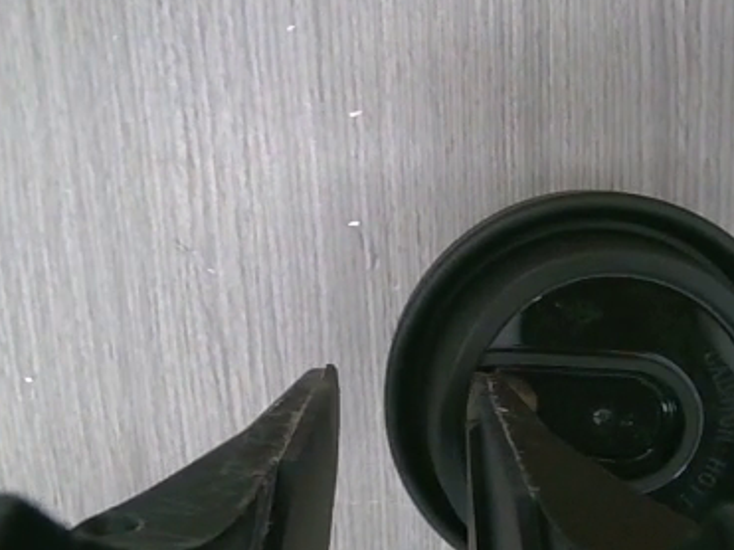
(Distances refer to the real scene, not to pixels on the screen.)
measured distance the point at (248, 103) to the point at (155, 74): 1.2 inches.
the point at (129, 105) z distance from camera: 10.0 inches.
closest between the point at (248, 103) and the point at (272, 444): The point at (272, 444).
distance from camera to the point at (489, 113): 9.6 inches.
the point at (297, 68) camera depth: 9.7 inches.
d(the point at (129, 105), the point at (602, 374)): 7.0 inches.
